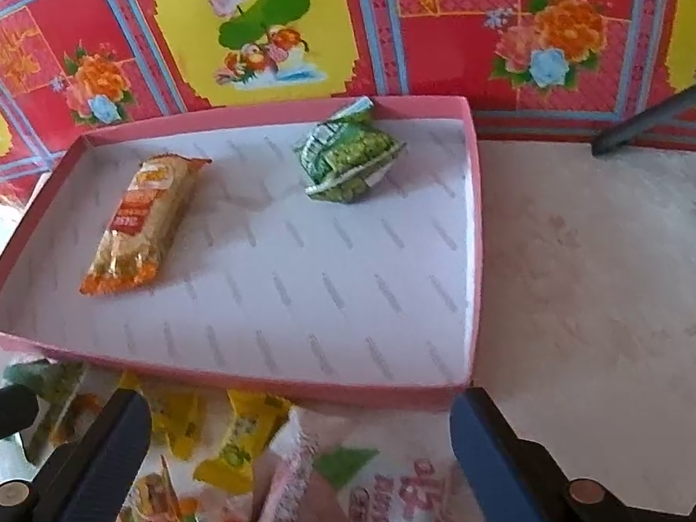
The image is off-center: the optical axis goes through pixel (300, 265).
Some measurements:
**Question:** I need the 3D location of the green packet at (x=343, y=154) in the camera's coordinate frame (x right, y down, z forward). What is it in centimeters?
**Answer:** [2.0, -5.7, 24.6]

